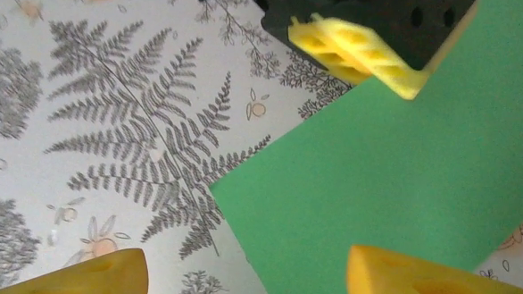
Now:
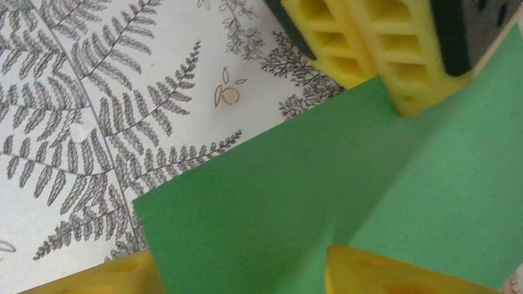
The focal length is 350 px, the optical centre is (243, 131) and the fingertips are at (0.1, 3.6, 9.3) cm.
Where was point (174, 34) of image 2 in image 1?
[210, 70]
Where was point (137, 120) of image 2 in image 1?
[193, 139]
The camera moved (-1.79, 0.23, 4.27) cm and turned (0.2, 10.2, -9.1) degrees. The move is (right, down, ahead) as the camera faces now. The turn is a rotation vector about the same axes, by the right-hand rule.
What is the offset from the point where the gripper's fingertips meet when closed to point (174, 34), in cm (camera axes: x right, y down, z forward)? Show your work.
Same point in image 1: (210, 70)
Lens distortion: small
With the camera's turn undone = (210, 70) rotated by (-0.2, -10.2, 9.1) degrees = (156, 60)
Parallax in y = 60 − 34 = 26 px
Pixels from centre = 60 − 131 = -71 px
Depth = (focal length × move down − pixels from centre × move ahead) / parallax = (350 × 0.23 − (-71) × 4.27) / 26 = (80.5 − (-303.17)) / 26 = 383.67 / 26 = 14.8 cm
Right of the camera = (x − centre x) × depth / focal length = (174 − 243) × 14.8 / 350 = -2.9 cm
Down from the camera = (y − centre y) × depth / focal length = (34 − 131) × 14.8 / 350 = -4.1 cm
Offset = (right, down, depth) − fingertips = (-2.9, -4.1, 14.8) − (0.1, 3.6, 9.3) = (-3.0, -7.7, 5.5) cm
If I closed now, would that point be between the fingertips? no
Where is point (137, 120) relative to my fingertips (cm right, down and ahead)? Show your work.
Same point in image 1: (193, 139)
Lens distortion: small
With the camera's turn undone = (193, 139) rotated by (-0.2, -10.2, 9.1) degrees = (127, 127)
Parallax in x = 127 − 137 = -10 px
Pixels from centre = 127 − 243 = -116 px
Depth = (focal length × move right − pixels from centre × move ahead) / parallax = (350 × (-1.79) − (-116) × 4.27) / (-10) = (-626.5 − (-495.32)) / (-10) = -131.18 / (-10) = 13.1 cm
Right of the camera = (x − centre x) × depth / focal length = (137 − 243) × 13.1 / 350 = -4.0 cm
Down from the camera = (y − centre y) × depth / focal length = (120 − 131) × 13.1 / 350 = -0.4 cm
Offset = (right, down, depth) − fingertips = (-4.0, -0.4, 13.1) − (0.1, 3.6, 9.3) = (-4.1, -4.0, 3.8) cm
If I closed now, would that point be between the fingertips? no
